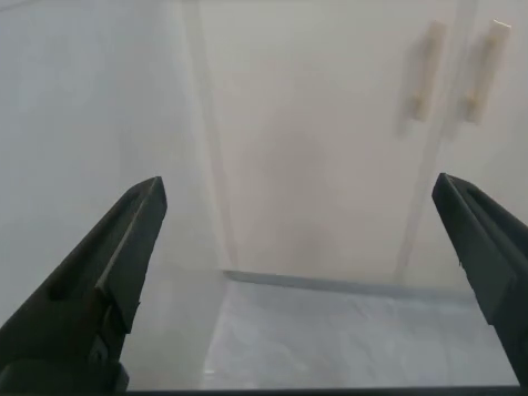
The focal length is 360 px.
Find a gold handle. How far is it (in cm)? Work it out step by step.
Pixel: (499, 32)
Edge pixels: (470, 120), (502, 23)
Apparent size = √((502 - 470)² + (120 - 23)²) = 102 px
Physical size ≈ 15.2 cm
Depth = focal length · physical size / apparent size = 360 · 15.2 / 102 = 53.6 cm
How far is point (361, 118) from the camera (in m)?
0.645
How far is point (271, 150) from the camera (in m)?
0.715
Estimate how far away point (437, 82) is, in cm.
58.4
